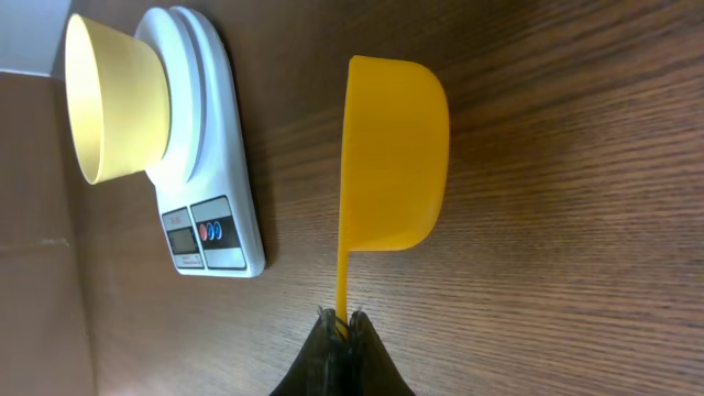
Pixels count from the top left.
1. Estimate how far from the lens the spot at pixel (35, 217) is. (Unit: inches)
It's 33.1 in away.
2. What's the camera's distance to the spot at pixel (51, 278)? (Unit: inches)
About 33.4 in.
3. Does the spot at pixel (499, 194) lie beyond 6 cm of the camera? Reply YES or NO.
YES
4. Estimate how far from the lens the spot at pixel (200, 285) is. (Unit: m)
0.355 m, roughly.
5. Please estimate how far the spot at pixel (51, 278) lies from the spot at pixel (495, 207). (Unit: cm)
It's about 106.3 cm.
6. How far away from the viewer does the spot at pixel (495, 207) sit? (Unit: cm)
It's roughly 14.2 cm from the lens.
